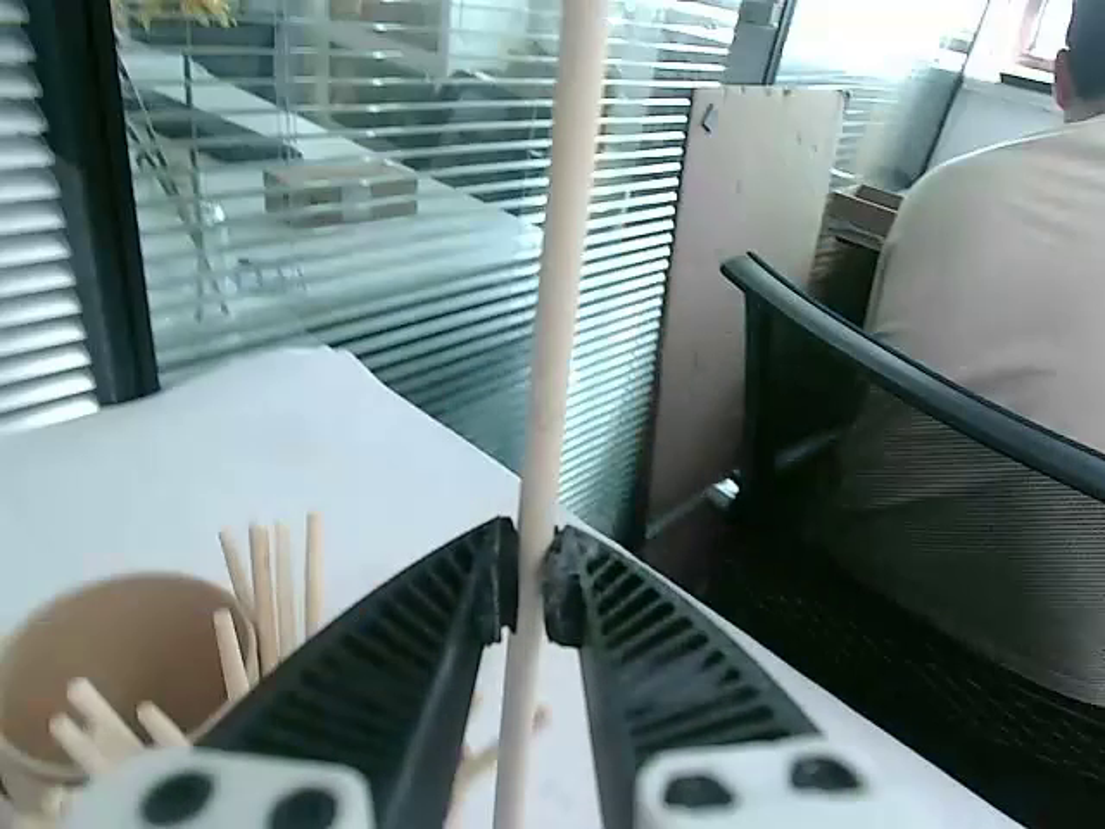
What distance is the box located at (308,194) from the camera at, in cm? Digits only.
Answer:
73.7
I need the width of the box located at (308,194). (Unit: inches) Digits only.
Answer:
2.2
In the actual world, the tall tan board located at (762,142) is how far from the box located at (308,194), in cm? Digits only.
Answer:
76.7
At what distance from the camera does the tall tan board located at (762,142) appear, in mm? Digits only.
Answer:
1219
